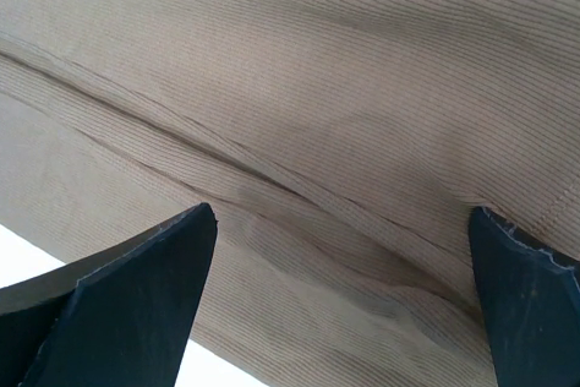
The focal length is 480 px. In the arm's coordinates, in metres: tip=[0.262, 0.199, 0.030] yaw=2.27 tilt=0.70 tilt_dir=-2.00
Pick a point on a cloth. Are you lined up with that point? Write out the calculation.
Cloth: pixel (345, 55)
Where the gripper would land if lowered vertically: (356, 206)
Offset right in the image ≈ -0.004 m
Offset up in the image ≈ 0.049 m
Image right, in the arm's axes = (cos(yaw), sin(yaw)) = (cos(2.27), sin(2.27)) = (-0.644, 0.765)
Image up, in the arm's axes = (-sin(yaw), cos(yaw)) = (-0.765, -0.644)
Move = offset right · image right + offset up · image up = -0.004 · (-0.644, 0.765) + 0.049 · (-0.765, -0.644) = (-0.035, -0.035) m
New position = tip + move = (0.262, 0.199) + (-0.035, -0.035) = (0.227, 0.164) m
Distance to move = √((-0.035)² + (-0.035)²) = 0.049 m
Lined up (within 0.02 m)? 0.049 ≥ 0.02, so no
